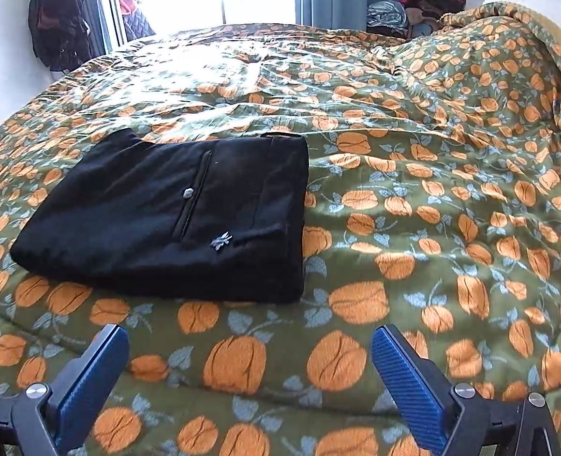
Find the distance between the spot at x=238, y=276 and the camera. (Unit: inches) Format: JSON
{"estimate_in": 9.3}

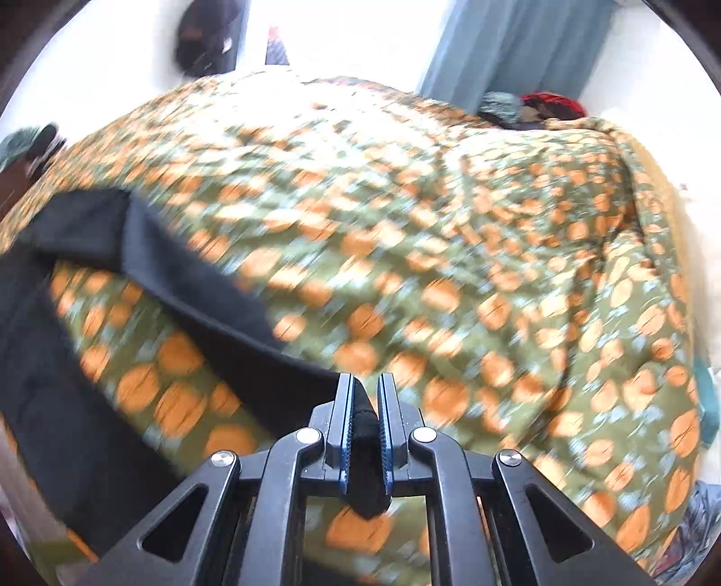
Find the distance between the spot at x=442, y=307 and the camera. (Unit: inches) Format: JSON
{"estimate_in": 13.1}

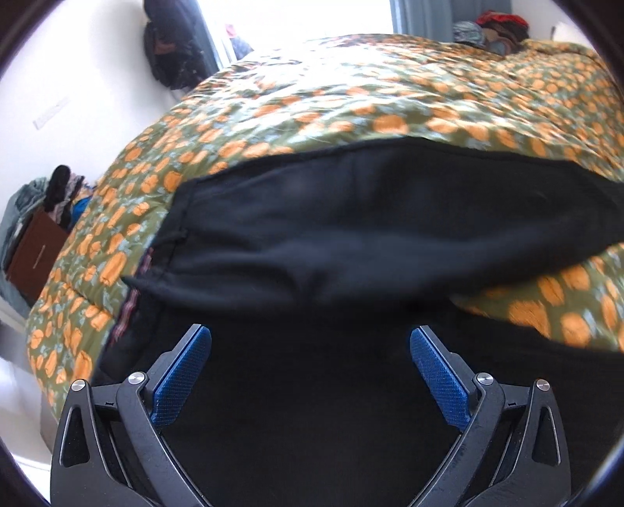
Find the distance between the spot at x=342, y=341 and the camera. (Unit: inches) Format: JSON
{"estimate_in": 5.3}

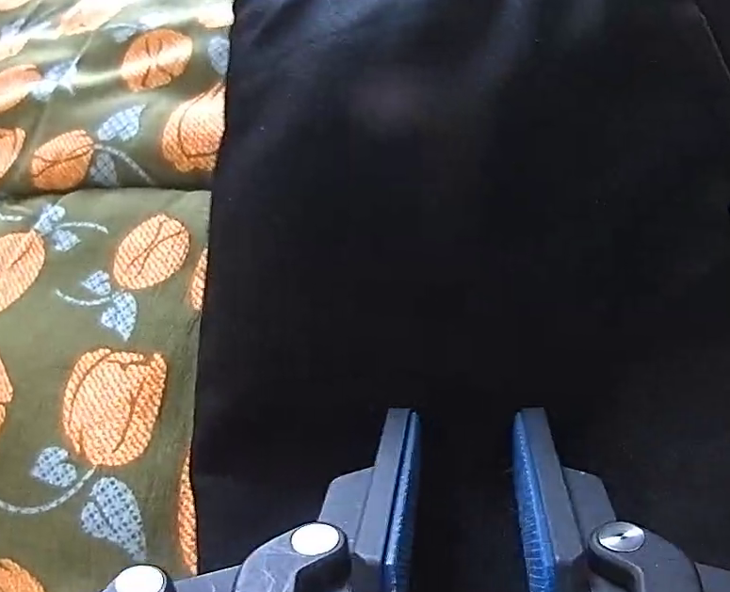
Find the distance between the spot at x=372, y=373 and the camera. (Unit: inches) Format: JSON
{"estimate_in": 5.0}

